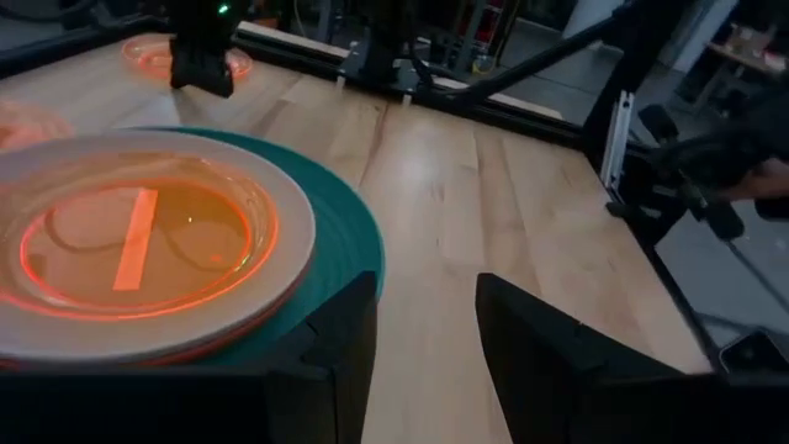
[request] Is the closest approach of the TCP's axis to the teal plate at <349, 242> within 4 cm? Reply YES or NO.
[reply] NO
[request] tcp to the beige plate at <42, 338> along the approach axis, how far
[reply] 33 mm from the fingertips.
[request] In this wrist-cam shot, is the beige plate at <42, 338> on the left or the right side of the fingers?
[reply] Left, as far as I can tell.
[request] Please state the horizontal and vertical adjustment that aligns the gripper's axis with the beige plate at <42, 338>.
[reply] Go 149 mm to the left and 39 mm down.
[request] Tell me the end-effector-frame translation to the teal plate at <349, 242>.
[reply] The TCP reaches the teal plate at <349, 242> after a tool-frame translation of 46 mm to the left, 56 mm down and 175 mm forward.
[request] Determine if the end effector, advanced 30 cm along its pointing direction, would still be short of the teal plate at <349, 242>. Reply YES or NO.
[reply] NO
